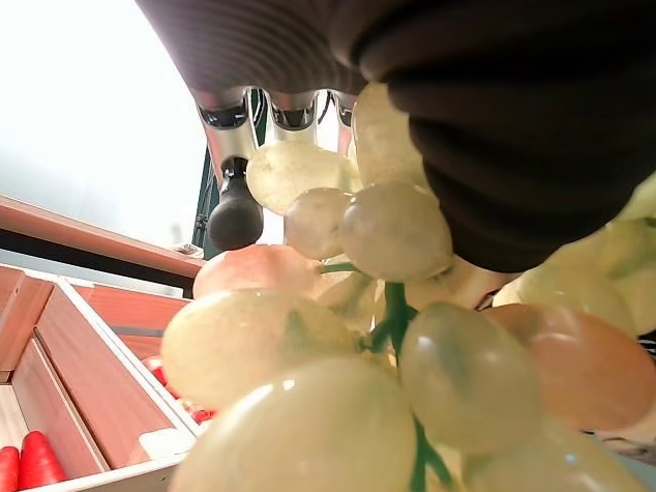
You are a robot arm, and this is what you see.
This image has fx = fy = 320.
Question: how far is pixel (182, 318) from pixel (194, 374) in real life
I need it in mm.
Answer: 15 mm

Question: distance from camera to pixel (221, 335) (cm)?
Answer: 7.8 cm

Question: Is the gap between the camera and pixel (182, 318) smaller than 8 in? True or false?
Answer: True

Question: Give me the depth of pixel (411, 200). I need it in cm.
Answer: 7.1 cm

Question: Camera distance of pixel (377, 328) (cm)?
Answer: 8.2 cm

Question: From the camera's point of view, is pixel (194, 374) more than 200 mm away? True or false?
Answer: False

